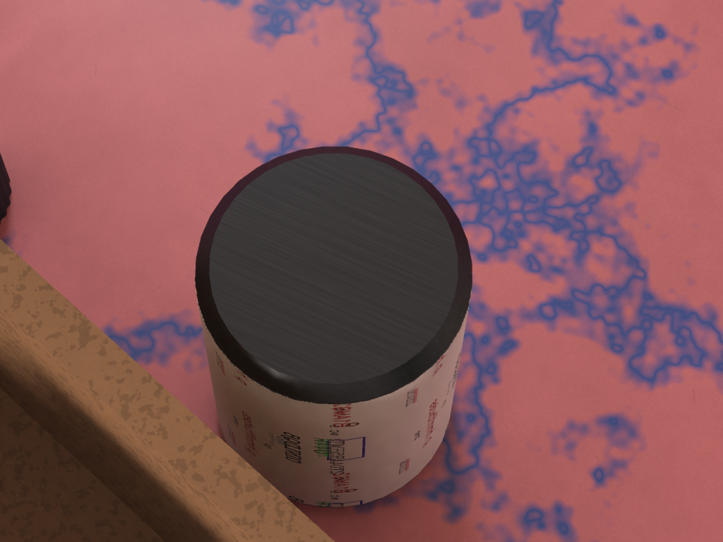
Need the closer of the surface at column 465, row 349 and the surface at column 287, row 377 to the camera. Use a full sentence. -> In the comparison between the surface at column 465, row 349 and the surface at column 287, row 377, the closer to the camera is the surface at column 287, row 377.
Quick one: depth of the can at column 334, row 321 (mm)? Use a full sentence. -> The depth of the can at column 334, row 321 is 526 mm.
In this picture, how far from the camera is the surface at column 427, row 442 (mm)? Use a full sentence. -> The surface at column 427, row 442 appears at a camera distance of 595 mm.
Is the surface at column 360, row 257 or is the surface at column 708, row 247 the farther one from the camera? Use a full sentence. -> Looking at the surface at column 360, row 257 and the surface at column 708, row 247, the one further back is the surface at column 708, row 247.
